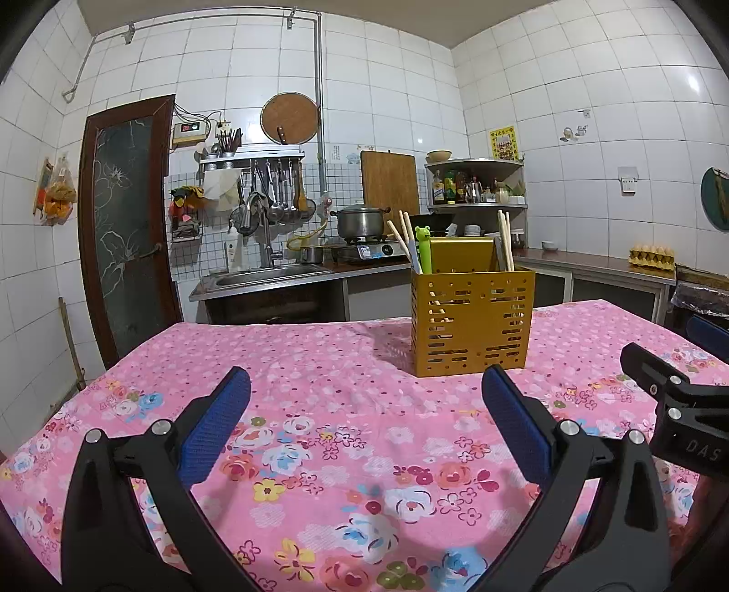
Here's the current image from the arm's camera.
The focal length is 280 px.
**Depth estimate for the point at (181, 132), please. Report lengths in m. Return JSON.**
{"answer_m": 1.14}

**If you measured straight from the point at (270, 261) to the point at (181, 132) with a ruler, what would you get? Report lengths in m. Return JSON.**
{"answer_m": 0.94}

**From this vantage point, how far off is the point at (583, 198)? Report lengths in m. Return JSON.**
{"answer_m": 1.34}

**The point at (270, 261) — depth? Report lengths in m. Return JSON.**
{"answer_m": 1.44}

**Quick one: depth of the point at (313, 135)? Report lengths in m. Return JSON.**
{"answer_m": 1.52}

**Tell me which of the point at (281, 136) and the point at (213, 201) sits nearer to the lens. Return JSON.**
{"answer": "point at (213, 201)"}

